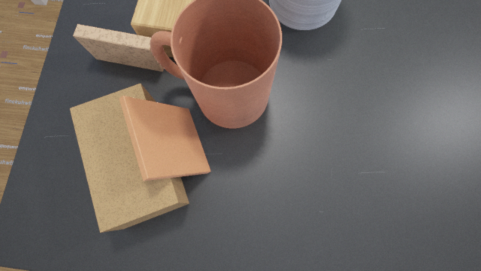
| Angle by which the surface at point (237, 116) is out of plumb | 1° |
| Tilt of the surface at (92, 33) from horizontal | 0° |
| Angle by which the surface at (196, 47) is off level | 89° |
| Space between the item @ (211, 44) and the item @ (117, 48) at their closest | 0.013 m |
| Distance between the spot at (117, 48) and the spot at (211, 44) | 0.089 m |
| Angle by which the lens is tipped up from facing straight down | 14° |
